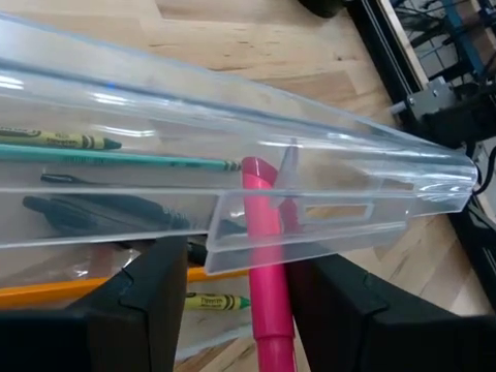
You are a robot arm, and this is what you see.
> Suppose the yellow-green crayon located at (199, 301) and the orange pencil located at (11, 298) swapped positions. From the camera's view, which side of the orange pencil located at (11, 298) would the yellow-green crayon located at (199, 301) sit on, right or left?
A. right
B. left
B
> If the two objects were actually the same size, which would look bigger in the image, the pink pen located at (269, 288) or the yellow-green crayon located at (199, 301)?
A. the pink pen
B. the yellow-green crayon
A
> Two claims: the yellow-green crayon located at (199, 301) is to the left of the orange pencil located at (11, 298), or the yellow-green crayon located at (199, 301) is to the right of the orange pencil located at (11, 298), from the camera's view. Which direction appears in the false claim: left or right?
A. right
B. left
B
